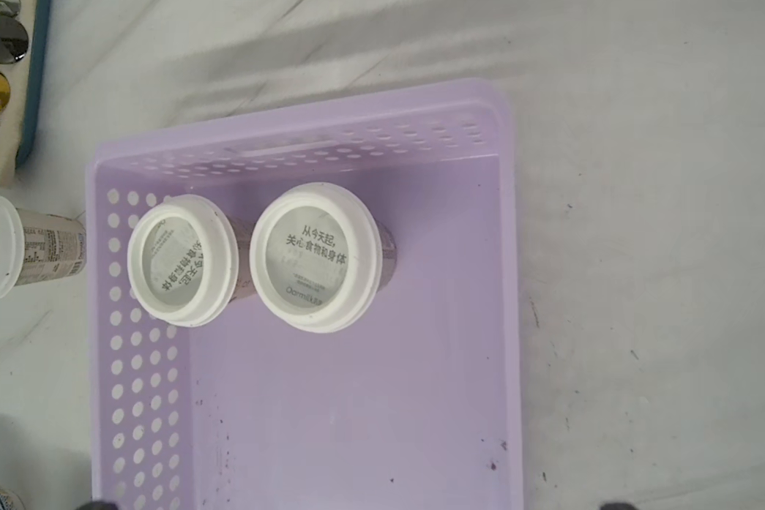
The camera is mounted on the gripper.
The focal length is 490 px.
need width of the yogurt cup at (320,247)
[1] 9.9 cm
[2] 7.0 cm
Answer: 2
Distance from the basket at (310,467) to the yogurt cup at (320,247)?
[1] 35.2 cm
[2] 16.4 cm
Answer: 2
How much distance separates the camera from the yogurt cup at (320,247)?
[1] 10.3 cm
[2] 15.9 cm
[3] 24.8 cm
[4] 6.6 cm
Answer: 3
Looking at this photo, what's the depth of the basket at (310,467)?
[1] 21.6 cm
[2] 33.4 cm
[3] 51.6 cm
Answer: 2
